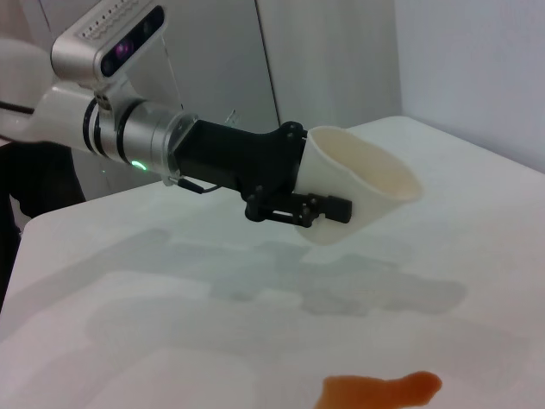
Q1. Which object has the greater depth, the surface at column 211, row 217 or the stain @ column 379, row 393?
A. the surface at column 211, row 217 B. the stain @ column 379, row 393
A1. A

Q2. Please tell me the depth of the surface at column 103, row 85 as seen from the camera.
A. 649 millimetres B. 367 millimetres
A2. B

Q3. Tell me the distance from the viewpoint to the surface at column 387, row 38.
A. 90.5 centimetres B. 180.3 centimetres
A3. A

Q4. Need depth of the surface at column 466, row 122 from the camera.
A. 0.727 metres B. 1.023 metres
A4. A

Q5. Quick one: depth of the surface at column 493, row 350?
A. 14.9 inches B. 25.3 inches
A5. A

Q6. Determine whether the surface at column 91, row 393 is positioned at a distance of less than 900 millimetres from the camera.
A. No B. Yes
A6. B

